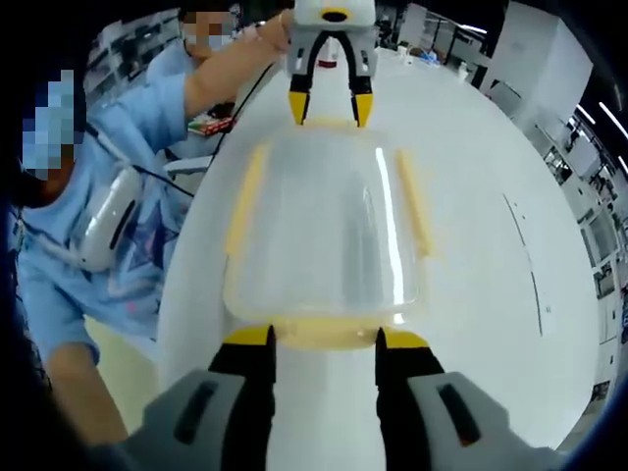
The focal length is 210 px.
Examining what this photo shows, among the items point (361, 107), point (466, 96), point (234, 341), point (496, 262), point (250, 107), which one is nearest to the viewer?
point (234, 341)

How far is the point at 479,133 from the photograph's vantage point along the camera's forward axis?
1.381 feet

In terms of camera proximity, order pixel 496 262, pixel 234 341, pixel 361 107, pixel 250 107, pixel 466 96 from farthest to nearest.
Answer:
pixel 466 96
pixel 250 107
pixel 496 262
pixel 361 107
pixel 234 341

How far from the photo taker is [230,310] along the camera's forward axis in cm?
17.5

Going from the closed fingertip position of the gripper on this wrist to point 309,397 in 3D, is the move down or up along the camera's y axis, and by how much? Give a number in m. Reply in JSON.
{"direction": "down", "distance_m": 0.091}

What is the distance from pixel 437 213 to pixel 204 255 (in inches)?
11.86

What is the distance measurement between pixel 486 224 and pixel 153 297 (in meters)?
0.553

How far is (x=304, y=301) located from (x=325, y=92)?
0.483 m

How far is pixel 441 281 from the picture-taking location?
0.210m

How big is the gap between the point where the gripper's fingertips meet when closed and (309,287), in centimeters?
5.7

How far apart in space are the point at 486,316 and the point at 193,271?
0.355 meters

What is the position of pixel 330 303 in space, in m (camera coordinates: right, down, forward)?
(0.003, 0.056, 0.169)

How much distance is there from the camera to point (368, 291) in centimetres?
17.9

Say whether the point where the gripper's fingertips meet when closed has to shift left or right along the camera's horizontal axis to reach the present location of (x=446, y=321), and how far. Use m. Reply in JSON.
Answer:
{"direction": "right", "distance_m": 0.121}

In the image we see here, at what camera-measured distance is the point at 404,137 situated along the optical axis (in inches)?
13.39

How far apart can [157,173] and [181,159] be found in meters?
0.394

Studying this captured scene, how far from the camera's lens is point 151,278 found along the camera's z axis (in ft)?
0.776

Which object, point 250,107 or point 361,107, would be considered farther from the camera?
point 250,107

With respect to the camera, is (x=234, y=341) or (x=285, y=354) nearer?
(x=234, y=341)

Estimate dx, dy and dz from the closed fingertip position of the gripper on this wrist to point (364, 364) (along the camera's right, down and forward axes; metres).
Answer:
(0.024, 0.063, 0.038)

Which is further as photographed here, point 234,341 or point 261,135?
point 261,135

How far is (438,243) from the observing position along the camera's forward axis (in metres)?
0.233

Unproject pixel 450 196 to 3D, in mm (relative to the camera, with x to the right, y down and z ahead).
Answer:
(192, -64, 275)

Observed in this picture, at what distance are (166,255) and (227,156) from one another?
0.192 meters

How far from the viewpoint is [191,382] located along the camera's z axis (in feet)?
0.147

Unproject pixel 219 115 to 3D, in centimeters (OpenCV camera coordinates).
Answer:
(-44.2, -50.5, 65.7)

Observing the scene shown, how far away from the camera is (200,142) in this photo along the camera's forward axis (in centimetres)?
57.3
